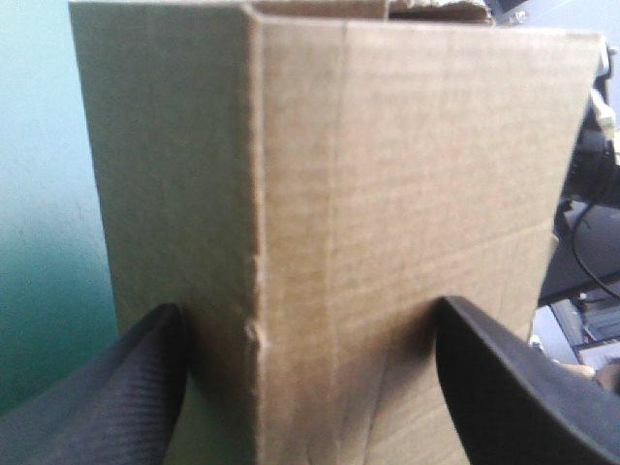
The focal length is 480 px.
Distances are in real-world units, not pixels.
> How much distance lies between the point at x=382, y=218 and the point at x=303, y=302, point to point?
2 centimeters
> Need depth of the point at x=382, y=218 from the camera.
10 centimeters
> How far from the camera would you say the point at x=349, y=391 is?
11 centimeters
> The point at x=350, y=51 and the point at x=467, y=44: distance?
3 centimeters
> Compute the depth of the point at x=467, y=44 in camera coordinates.
9 centimeters
> How far is the point at x=444, y=353 from me, looking through this camera?
11 centimeters
> how far away is the point at x=208, y=124 from the camera in this shot
8 centimeters
> From this vantage point, how far off is the point at x=303, y=302?
9 centimeters
